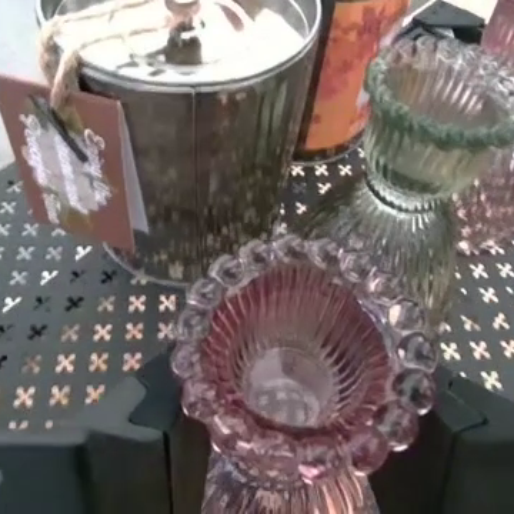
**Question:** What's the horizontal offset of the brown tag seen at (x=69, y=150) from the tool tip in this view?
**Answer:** 0.054 meters to the left

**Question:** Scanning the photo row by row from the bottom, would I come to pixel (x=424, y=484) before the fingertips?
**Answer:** yes

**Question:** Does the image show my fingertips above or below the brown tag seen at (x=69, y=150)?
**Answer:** below

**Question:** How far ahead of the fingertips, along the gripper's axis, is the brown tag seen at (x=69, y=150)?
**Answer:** 0.024 meters

